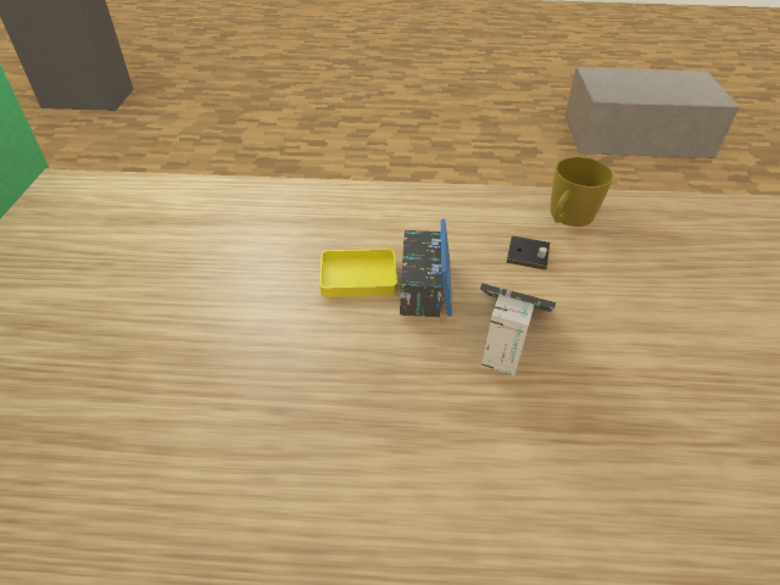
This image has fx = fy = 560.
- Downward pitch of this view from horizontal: 44 deg
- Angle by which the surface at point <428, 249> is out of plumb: 90 deg
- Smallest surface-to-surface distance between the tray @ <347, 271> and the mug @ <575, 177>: 276 mm
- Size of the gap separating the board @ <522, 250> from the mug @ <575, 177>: 38 mm
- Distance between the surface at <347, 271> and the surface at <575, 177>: 453 mm
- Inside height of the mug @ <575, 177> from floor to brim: 84 mm
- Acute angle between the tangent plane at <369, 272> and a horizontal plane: 0 deg
